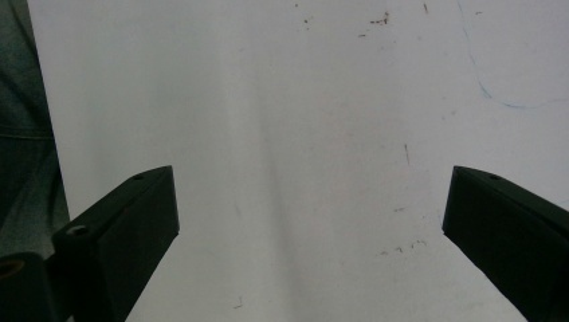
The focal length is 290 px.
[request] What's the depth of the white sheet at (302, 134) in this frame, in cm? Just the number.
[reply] 20.2
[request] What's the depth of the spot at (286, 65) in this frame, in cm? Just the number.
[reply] 20.3
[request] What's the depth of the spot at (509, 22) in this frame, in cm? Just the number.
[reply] 21.0
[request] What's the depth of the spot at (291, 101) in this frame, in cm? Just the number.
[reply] 20.2
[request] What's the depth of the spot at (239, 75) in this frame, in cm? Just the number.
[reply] 20.2
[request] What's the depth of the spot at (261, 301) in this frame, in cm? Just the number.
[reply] 19.6
